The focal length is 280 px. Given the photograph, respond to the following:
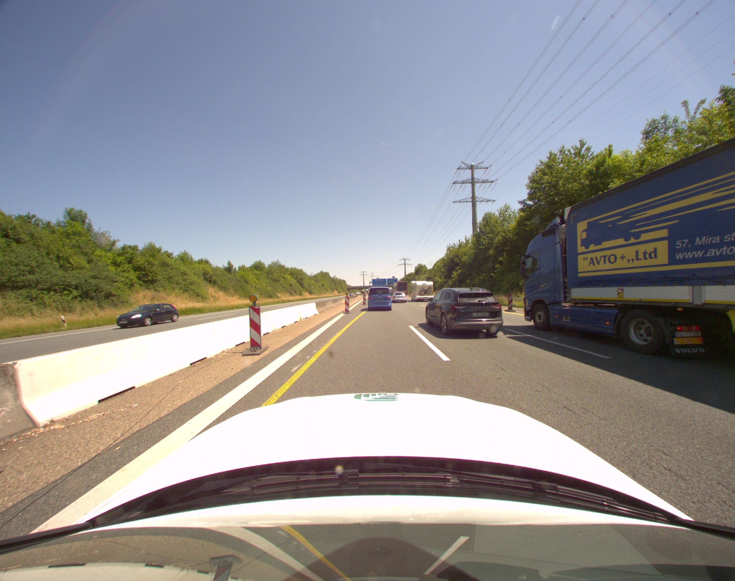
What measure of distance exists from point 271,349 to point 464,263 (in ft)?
182

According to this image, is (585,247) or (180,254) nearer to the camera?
(585,247)

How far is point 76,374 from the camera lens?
3823mm

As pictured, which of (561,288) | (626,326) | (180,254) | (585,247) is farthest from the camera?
(180,254)

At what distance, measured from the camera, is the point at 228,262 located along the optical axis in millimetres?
57941

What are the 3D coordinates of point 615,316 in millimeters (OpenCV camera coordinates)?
(6166, 681, 6973)

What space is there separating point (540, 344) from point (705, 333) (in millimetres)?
2916

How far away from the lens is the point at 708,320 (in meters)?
5.37

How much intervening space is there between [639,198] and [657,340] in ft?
10.4

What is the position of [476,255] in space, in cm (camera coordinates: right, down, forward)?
(1861, -588, 4938)

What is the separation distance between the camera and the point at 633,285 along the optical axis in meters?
6.51

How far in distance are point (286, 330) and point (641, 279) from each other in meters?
10.8

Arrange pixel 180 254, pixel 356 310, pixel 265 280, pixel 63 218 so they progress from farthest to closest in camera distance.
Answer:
pixel 265 280
pixel 180 254
pixel 63 218
pixel 356 310

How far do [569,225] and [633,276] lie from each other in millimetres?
2768

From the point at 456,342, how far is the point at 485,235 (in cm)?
4495

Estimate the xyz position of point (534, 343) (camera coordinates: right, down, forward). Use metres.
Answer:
(4.50, 1.49, 7.65)

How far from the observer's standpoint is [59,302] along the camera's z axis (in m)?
22.0

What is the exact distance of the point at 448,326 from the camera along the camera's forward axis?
895 cm

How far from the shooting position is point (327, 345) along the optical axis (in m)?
7.87

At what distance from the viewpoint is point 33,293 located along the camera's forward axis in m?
20.5

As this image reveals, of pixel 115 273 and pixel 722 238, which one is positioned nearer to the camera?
pixel 722 238

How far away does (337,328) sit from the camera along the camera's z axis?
454 inches

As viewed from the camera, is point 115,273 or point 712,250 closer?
point 712,250
